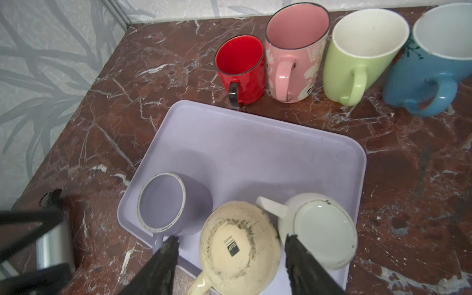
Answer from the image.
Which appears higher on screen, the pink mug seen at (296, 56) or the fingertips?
The pink mug seen at (296, 56) is higher in the shot.
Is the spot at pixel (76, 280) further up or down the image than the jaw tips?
The spot at pixel (76, 280) is further down in the image.
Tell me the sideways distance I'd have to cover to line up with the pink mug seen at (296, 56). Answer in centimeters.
Around 9.2 cm right.
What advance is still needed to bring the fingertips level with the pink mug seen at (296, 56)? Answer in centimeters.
That'd be 18.7 cm.
